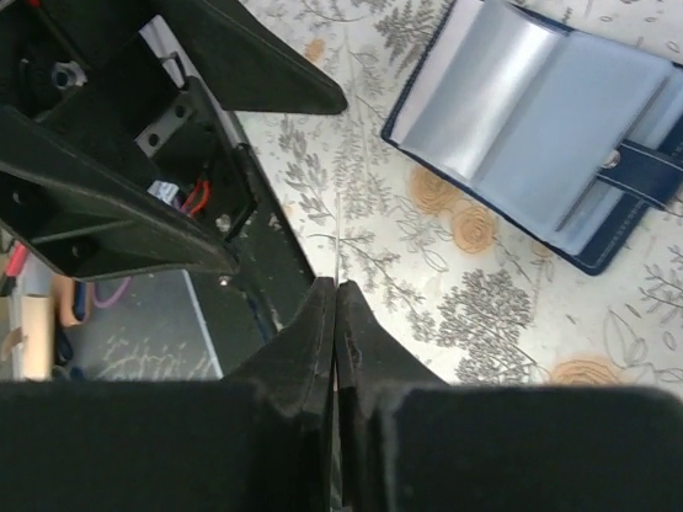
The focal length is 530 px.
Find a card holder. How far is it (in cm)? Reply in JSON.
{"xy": [580, 164], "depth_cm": 24.8}
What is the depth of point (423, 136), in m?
0.329
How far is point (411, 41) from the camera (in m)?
0.360
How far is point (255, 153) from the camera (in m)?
0.466
